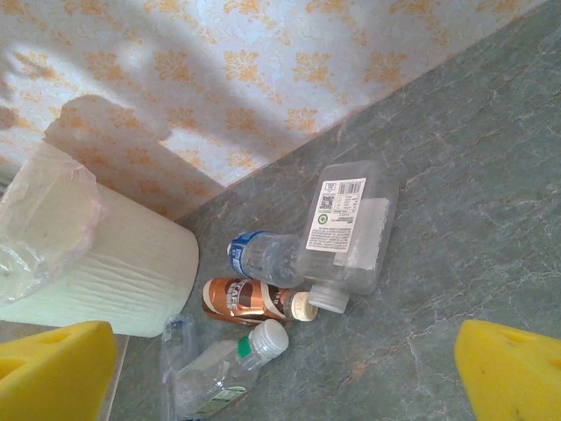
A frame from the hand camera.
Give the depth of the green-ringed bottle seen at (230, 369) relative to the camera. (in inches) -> Approximately 15.3 inches.
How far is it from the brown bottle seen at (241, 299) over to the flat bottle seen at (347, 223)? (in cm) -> Approximately 16.6 centimetres.
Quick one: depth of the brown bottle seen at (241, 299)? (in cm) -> Approximately 42.3 centimetres.
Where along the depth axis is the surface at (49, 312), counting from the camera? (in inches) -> Approximately 19.0 inches.
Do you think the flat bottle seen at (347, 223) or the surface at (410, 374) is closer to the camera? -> The surface at (410, 374).
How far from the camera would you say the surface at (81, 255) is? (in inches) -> Approximately 18.2 inches.
